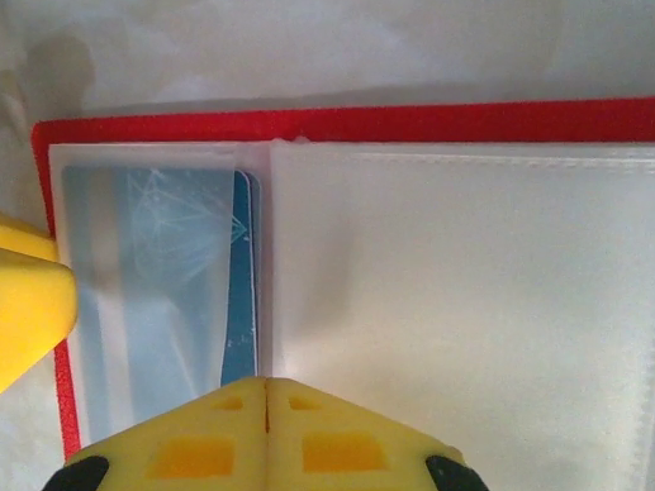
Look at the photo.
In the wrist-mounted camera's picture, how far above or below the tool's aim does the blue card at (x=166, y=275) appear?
Up 0.4 inches
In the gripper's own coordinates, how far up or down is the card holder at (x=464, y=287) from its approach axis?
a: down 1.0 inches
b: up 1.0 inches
b: up 1.0 inches
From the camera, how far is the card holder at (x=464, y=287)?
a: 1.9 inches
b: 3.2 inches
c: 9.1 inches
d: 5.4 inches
b: 3.2 inches
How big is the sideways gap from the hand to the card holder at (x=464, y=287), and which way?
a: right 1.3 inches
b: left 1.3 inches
a: right 1.3 inches
